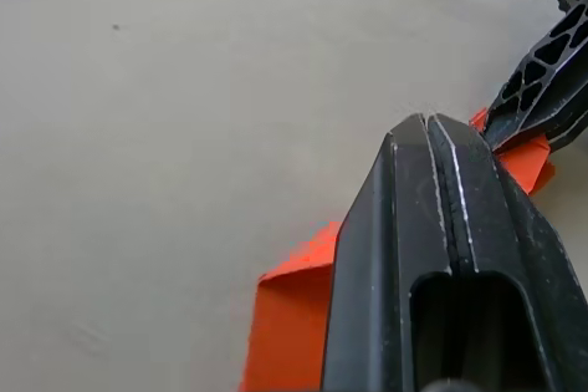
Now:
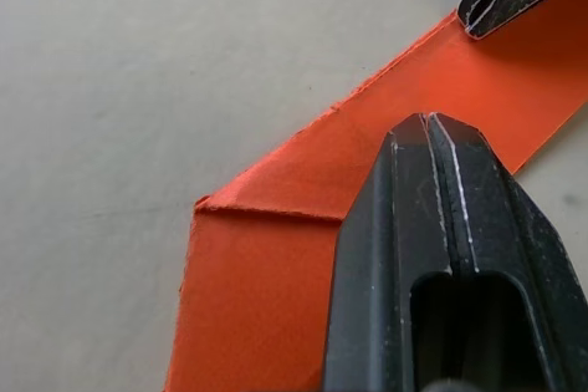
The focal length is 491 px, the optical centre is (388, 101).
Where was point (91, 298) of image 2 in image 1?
[182, 359]
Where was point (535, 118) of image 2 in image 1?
hidden
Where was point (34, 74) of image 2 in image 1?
[142, 200]
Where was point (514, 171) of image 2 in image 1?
hidden
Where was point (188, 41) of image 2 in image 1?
[245, 181]
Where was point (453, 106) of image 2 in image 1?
hidden
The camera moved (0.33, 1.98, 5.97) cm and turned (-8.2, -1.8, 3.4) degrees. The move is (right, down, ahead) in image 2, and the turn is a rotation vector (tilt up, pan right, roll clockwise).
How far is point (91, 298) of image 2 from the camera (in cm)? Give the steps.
Same point in image 1: (182, 359)
Lens distortion: small
Without the rotation = (182, 359) rotated by (8.2, 1.8, -3.4) degrees = (224, 283)
Shift in x = 224 - 91 = 133 px
Pixels from centre = 224 - 388 = -164 px
Depth = (focal length * move right - pixels from centre * move ahead) / shift = (491 * 0.33 - (-164) * 5.97) / 133 = (162.03 - (-979.08)) / 133 = 1141.11 / 133 = 8.6 cm
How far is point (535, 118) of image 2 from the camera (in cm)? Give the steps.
Same point in image 1: hidden, so can't triangulate
Estimated depth ≈ 11.0 cm
